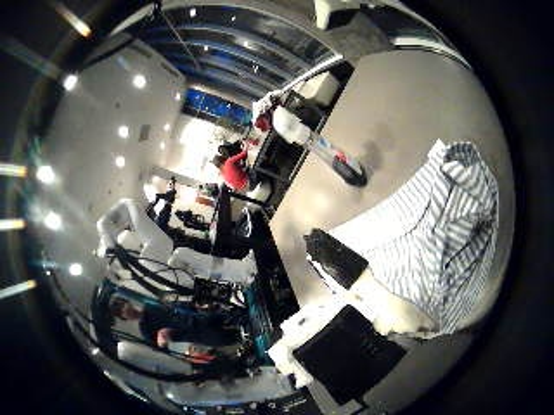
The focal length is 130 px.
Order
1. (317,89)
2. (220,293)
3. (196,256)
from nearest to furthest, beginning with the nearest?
(196,256) → (220,293) → (317,89)

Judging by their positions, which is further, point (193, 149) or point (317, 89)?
point (193, 149)

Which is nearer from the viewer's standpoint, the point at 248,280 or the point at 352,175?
the point at 352,175

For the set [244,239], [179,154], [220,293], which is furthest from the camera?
[179,154]

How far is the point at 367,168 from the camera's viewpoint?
0.880 ft

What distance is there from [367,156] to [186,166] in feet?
23.144

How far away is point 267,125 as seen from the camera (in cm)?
127.5

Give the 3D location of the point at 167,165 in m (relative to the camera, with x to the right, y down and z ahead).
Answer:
(-5.144, -1.886, 4.991)

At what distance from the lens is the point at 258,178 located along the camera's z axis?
7.020 feet

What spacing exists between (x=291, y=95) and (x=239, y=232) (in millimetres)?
1461

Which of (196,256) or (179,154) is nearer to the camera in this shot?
(196,256)

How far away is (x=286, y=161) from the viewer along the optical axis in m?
2.150

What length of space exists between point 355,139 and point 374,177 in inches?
5.67

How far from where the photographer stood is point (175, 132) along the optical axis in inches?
190.97

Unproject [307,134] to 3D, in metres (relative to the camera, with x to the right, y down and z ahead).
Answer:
(0.056, -0.120, 0.202)

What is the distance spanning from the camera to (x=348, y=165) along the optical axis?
23.5cm

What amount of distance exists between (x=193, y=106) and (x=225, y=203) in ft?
23.292

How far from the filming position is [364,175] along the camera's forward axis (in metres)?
0.273

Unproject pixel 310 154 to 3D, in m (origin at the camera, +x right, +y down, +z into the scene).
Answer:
(0.146, -0.199, 0.494)

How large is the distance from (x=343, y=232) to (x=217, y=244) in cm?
66.1

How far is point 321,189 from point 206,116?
7438 millimetres

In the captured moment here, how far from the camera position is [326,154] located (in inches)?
8.88

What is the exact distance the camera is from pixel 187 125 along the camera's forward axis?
506.6 cm
